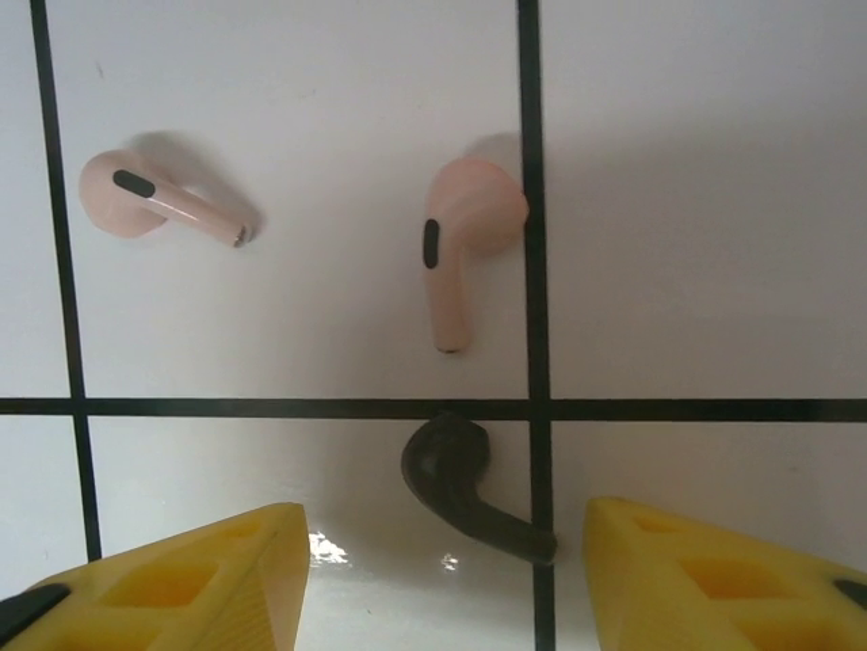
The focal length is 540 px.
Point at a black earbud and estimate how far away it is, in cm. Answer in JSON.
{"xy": [463, 483], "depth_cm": 9.2}
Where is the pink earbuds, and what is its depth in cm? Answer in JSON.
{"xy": [459, 242], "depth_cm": 8.6}
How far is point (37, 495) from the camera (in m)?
0.122
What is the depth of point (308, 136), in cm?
10.1
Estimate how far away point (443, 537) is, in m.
0.103
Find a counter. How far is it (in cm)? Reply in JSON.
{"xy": [705, 164], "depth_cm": 8.8}
